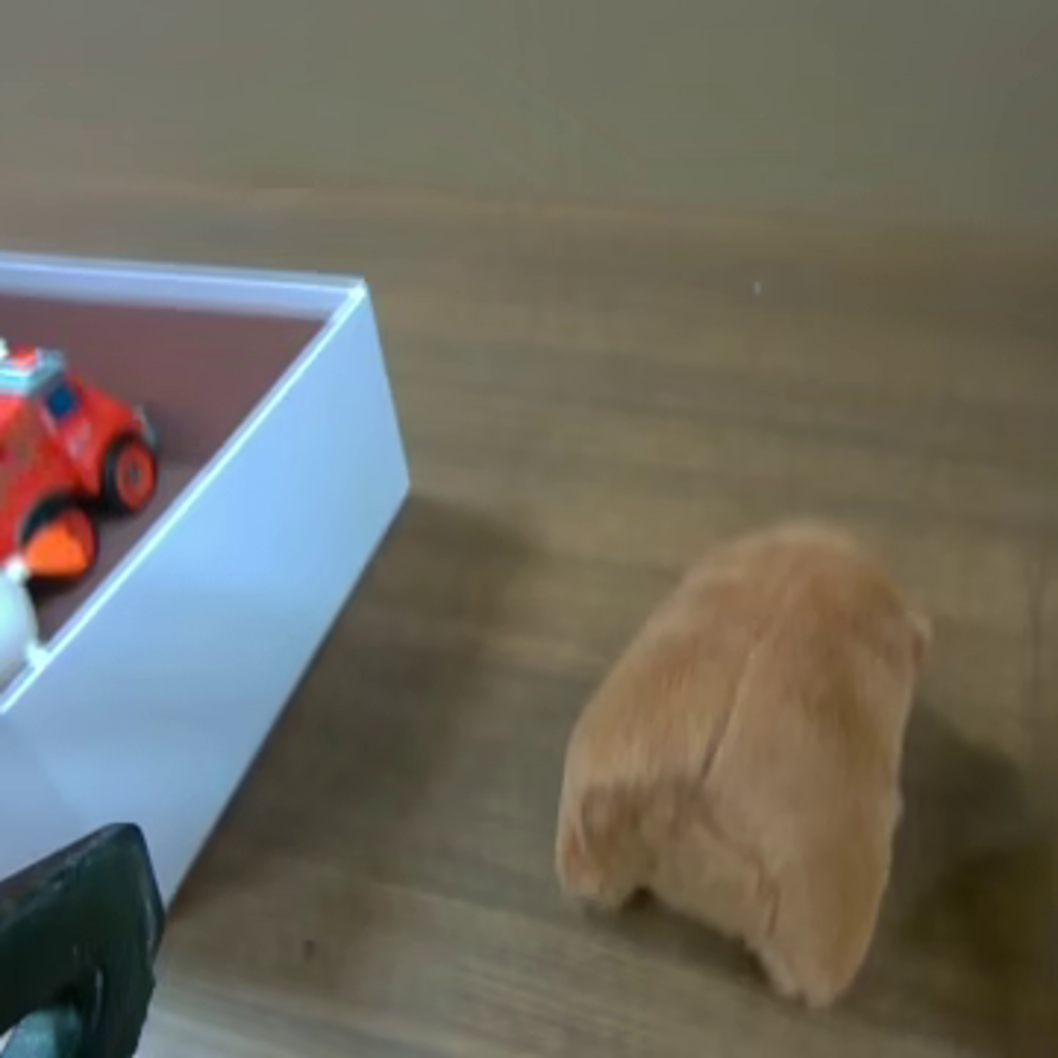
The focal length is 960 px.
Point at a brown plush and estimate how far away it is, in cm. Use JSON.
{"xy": [736, 745], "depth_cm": 20.0}
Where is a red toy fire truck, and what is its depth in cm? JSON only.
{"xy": [4, 442], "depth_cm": 31.5}
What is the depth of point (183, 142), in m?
0.660
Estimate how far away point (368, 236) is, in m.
0.586
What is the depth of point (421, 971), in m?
0.241
